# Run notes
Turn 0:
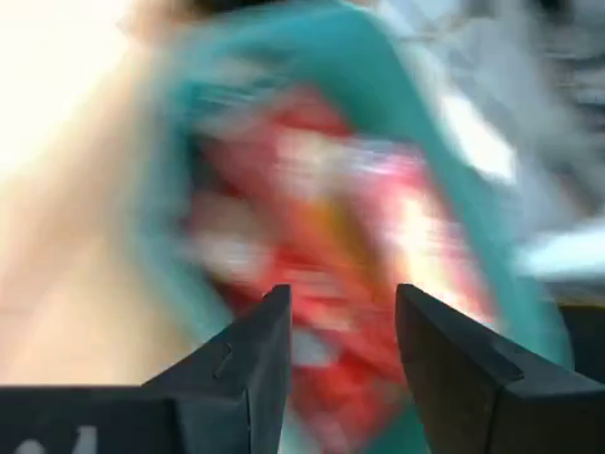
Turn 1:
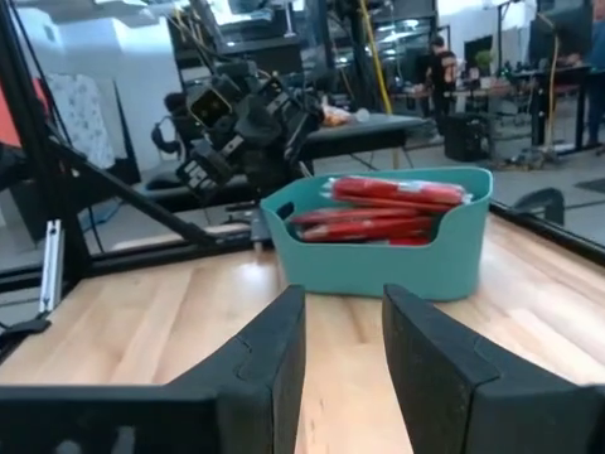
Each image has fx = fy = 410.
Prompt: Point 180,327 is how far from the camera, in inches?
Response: 19.4 inches

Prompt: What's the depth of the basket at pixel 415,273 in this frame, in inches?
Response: 17.5 inches

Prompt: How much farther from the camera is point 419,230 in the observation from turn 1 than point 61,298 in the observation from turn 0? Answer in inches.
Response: 11.3 inches

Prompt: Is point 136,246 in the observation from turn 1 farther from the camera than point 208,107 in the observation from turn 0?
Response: yes

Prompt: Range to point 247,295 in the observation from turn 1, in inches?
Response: 21.4 inches

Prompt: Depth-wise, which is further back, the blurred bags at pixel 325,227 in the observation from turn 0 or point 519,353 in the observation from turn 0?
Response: the blurred bags at pixel 325,227 in the observation from turn 0

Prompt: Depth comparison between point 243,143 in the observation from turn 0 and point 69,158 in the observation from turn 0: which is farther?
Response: point 69,158 in the observation from turn 0

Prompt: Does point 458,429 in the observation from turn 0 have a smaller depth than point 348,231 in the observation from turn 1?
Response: yes

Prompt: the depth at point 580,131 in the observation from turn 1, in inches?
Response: 160.0 inches

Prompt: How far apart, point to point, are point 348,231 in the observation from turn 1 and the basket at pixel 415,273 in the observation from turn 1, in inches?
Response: 3.7 inches

